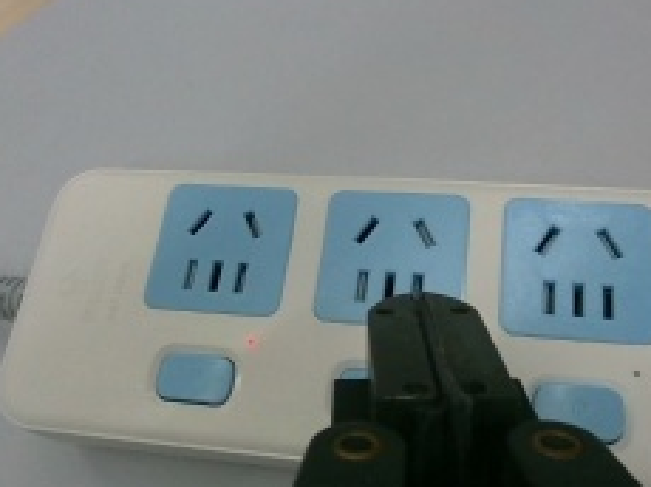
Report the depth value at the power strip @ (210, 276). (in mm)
Roughly 149 mm from the viewpoint.
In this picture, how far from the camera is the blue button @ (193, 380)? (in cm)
About 14.0 cm from the camera.
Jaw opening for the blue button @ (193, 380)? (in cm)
I'd put it at 1.2 cm.
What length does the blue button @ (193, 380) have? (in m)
Approximately 0.018 m.
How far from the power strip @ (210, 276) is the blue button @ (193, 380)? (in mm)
Around 26 mm, point to point.
